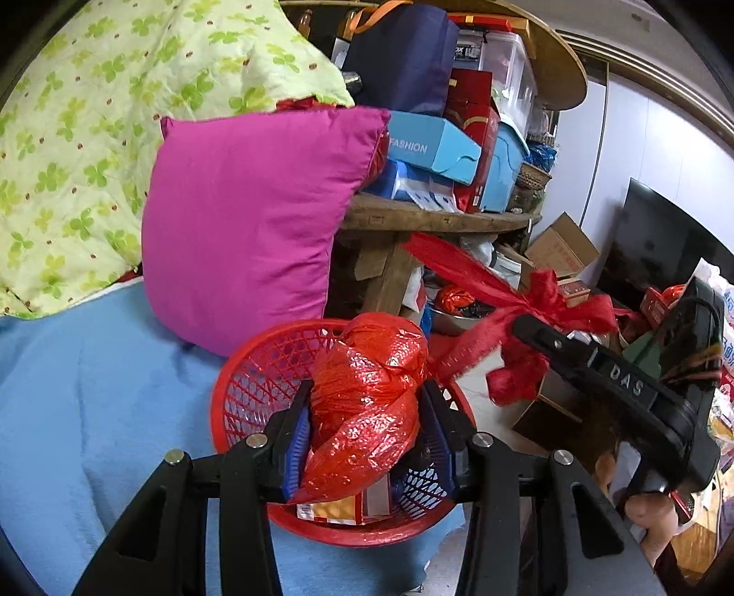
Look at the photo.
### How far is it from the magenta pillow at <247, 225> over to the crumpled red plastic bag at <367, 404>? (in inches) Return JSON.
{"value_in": 10.2}

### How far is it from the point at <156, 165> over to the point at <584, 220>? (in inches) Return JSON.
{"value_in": 100.5}

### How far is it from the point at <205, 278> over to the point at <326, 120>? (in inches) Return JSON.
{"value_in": 9.3}

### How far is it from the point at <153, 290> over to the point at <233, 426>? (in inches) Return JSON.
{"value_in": 12.6}

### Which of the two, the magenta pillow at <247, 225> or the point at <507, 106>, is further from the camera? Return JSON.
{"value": "point at <507, 106>"}

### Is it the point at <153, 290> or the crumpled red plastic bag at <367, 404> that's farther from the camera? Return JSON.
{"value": "point at <153, 290>"}

